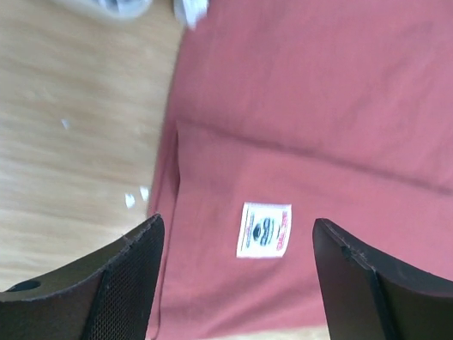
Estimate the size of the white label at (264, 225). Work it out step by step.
True size ~ 4.2 cm
Edge pixels: (262, 257), (266, 204)
Size in pixels = sqrt((266 - 262)**2 + (257 - 204)**2) = 53 px
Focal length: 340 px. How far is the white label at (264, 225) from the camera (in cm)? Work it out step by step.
Depth = focal length * true size / size in pixels = 340 * 4.2 / 53 = 26.9 cm
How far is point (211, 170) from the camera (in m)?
0.237
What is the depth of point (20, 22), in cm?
18.2
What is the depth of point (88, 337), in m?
0.075
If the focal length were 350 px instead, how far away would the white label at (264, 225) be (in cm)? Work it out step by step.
Depth = focal length * true size / size in pixels = 350 * 4.2 / 53 = 27.7 cm
